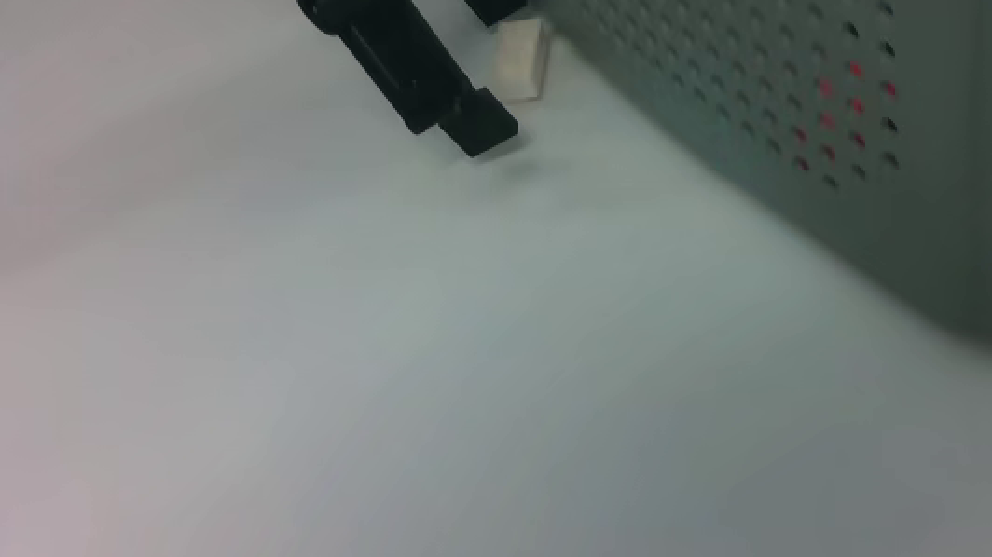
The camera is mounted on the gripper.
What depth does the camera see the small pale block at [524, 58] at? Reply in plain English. The distance between the lens and the small pale block at [524, 58] is 38.9 cm.
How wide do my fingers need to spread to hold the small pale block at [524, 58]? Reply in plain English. To fit around the small pale block at [524, 58], the fingers should spread 1.9 cm.
